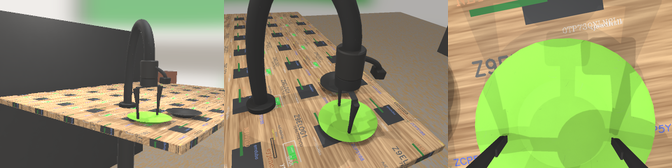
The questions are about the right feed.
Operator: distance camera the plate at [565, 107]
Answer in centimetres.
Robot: 16.0
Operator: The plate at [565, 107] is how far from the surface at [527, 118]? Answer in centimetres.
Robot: 4.3
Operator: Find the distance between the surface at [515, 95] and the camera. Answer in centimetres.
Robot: 15.4
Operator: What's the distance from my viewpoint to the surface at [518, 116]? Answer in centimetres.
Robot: 16.2
